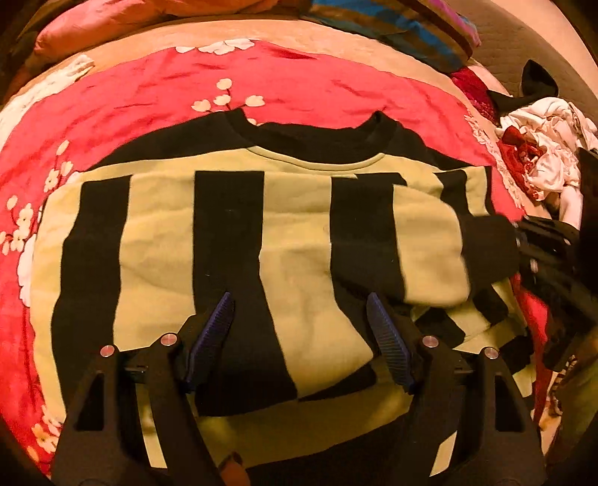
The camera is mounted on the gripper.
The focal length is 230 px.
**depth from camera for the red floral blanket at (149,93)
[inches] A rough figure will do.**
Somewhere near 6 in.

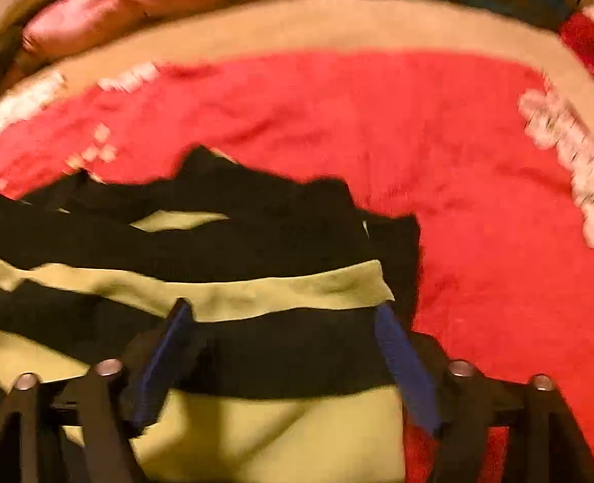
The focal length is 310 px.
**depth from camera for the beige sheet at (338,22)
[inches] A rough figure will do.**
Somewhere near 15 in.

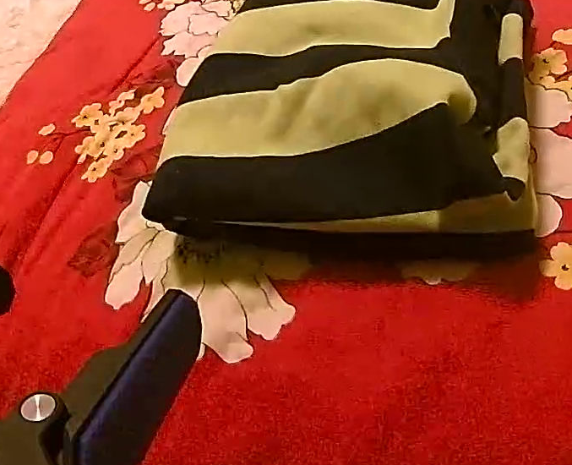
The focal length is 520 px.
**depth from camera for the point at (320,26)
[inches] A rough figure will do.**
Somewhere near 12 in.

